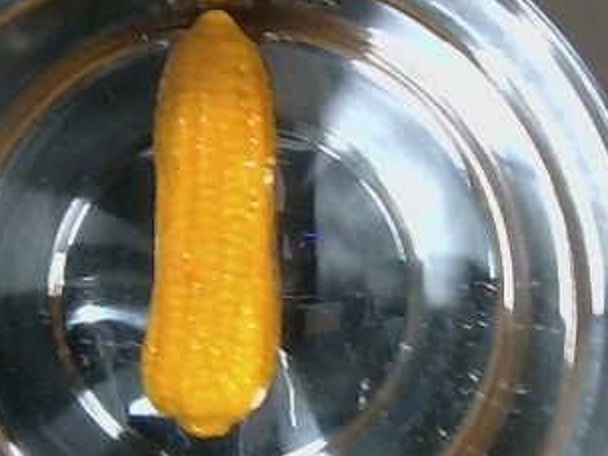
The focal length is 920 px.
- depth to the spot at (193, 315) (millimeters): 287
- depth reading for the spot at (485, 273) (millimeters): 314
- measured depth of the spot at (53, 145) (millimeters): 313
